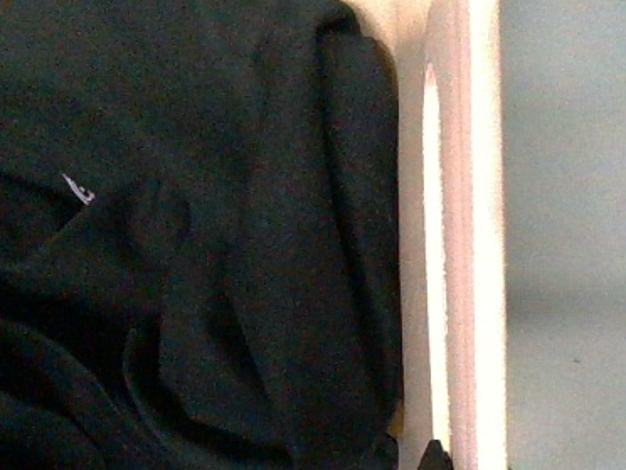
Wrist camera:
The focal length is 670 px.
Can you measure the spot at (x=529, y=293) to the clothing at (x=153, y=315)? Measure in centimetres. 16.1 centimetres
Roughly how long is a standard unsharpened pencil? About 19 centimetres
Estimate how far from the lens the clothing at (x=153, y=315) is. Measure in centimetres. 24.7 centimetres
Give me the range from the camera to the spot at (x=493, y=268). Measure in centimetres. 7.0 centimetres
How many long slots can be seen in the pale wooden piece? There is one long slot in the wooden piece.
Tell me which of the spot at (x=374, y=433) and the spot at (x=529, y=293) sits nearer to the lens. the spot at (x=374, y=433)
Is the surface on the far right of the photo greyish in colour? Yes, the surface on the far right is greyish.
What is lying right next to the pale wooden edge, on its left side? A dark, crumpled piece of fabric is lying next to the wooden edge.
